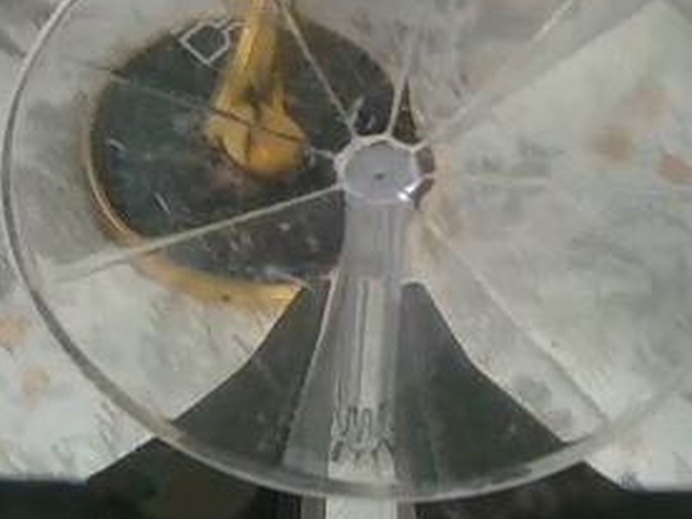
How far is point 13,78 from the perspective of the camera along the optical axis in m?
0.46

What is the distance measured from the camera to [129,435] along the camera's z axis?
0.39m

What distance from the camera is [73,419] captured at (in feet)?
1.28

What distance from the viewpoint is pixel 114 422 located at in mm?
391

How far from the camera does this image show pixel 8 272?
1.352 feet

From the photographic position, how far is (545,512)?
4.3 cm

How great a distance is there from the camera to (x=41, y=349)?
0.40 m
